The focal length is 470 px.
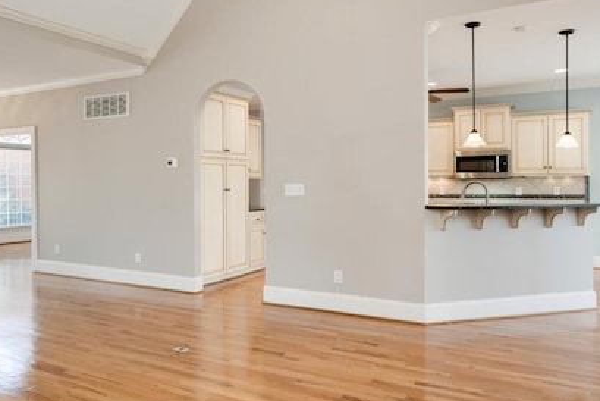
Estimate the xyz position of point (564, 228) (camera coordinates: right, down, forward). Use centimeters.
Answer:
(252, 26, 453)

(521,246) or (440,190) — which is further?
(440,190)

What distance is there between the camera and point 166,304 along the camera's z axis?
16.2 feet

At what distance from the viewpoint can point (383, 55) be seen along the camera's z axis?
13.9 feet

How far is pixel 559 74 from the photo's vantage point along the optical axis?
22.2 feet

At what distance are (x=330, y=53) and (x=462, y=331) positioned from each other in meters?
2.77

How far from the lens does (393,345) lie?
366 cm

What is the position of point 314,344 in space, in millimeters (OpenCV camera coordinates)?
(113, 1125, 3715)

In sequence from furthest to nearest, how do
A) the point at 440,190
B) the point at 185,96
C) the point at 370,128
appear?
1. the point at 440,190
2. the point at 185,96
3. the point at 370,128

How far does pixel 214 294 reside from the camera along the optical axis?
540 cm

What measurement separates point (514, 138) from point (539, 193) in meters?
0.93

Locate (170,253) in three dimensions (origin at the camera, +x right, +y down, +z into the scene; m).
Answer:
(-1.55, 0.63, 5.59)

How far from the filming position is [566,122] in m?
6.88

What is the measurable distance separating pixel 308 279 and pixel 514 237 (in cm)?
198

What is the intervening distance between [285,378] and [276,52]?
10.3 feet

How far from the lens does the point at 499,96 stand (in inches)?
300

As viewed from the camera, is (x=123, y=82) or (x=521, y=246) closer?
(x=521, y=246)

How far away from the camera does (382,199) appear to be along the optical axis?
4314mm

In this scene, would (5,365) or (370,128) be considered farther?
(370,128)

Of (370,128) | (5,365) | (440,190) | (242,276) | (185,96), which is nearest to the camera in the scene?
(5,365)

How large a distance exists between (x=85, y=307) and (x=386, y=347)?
3.10 meters

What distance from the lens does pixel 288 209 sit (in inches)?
188

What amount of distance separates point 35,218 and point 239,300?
3.57 m
